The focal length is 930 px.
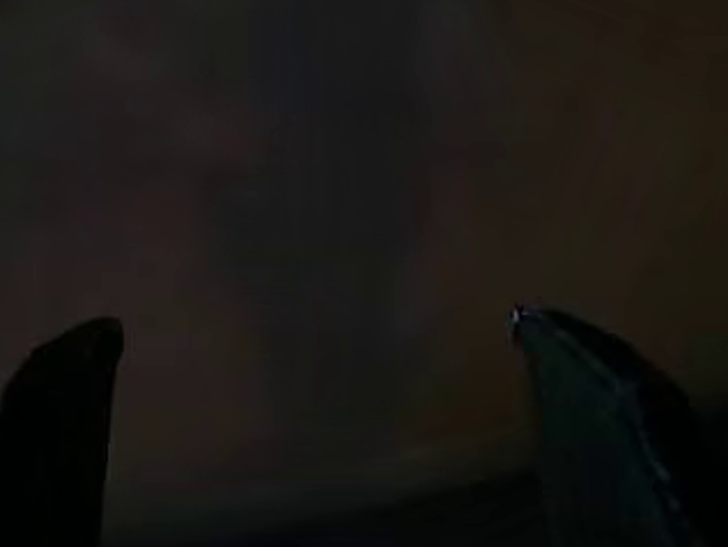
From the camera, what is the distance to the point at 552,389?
0.336 ft

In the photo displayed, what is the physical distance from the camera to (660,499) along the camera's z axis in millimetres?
79

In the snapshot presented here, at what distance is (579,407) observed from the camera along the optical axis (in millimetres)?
95

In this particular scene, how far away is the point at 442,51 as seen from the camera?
308mm
